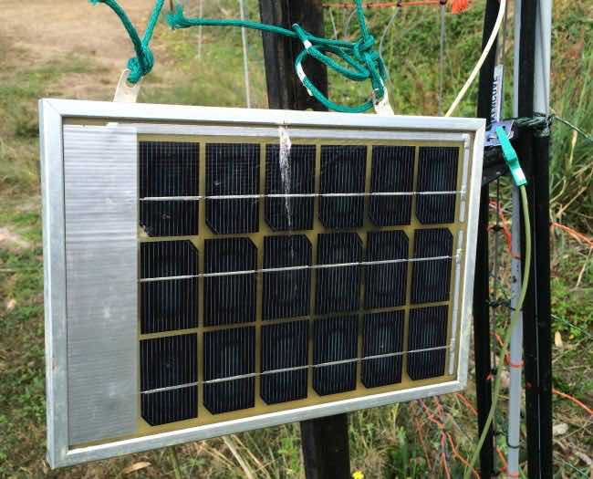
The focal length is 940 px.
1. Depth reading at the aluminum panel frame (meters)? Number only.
0.566
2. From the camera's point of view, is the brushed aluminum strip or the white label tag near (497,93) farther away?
white label tag
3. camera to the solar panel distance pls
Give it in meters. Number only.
0.607
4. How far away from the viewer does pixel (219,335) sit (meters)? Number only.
0.603
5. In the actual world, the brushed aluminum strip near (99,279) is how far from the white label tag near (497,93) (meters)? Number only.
0.377
